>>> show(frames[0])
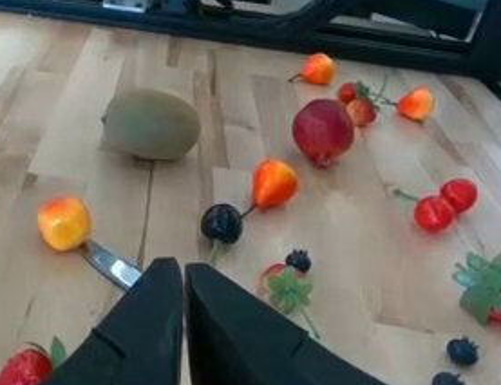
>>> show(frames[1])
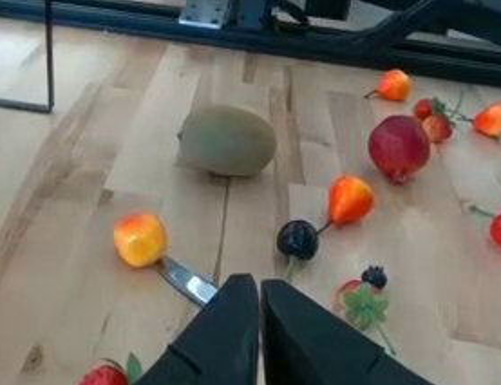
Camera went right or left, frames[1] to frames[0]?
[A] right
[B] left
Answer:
[A] right
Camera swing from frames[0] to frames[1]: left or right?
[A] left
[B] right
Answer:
[A] left
